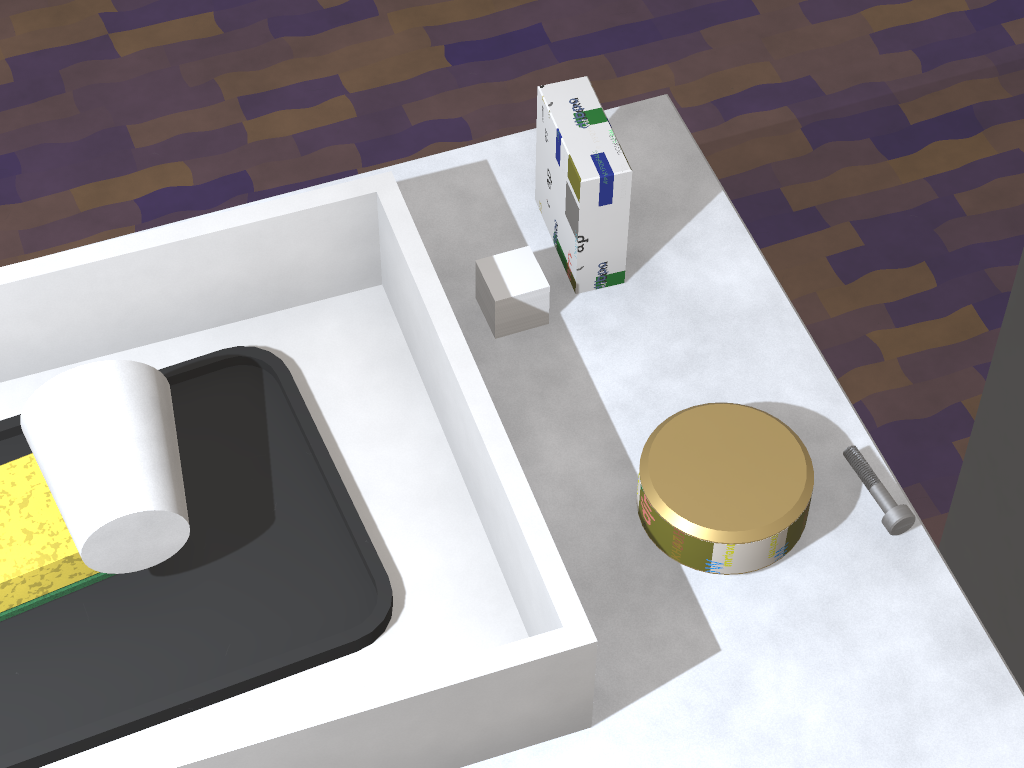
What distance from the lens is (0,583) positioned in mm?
1012

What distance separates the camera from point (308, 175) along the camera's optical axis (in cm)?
222.6

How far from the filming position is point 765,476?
1054 mm

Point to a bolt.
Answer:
(892,511)

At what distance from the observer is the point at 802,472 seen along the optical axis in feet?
3.463

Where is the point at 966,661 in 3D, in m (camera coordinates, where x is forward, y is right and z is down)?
(1.031, 0.215, 0.131)

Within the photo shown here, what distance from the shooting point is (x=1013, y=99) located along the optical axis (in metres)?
2.302

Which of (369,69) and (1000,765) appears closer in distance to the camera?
(1000,765)

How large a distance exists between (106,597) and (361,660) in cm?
12.7

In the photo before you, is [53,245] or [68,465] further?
[53,245]

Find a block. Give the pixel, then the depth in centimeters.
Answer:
(512, 292), 113.2 centimeters

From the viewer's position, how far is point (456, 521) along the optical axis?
1.075 meters

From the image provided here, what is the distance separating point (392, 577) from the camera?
1.055 metres

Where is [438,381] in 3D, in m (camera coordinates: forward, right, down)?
(1.087, -0.037, -0.001)

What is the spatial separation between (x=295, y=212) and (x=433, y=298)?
0.301 feet

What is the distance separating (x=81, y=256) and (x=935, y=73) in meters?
1.432

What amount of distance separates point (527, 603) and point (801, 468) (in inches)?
5.99

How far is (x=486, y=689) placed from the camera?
94.8cm

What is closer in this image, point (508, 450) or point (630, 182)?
point (508, 450)
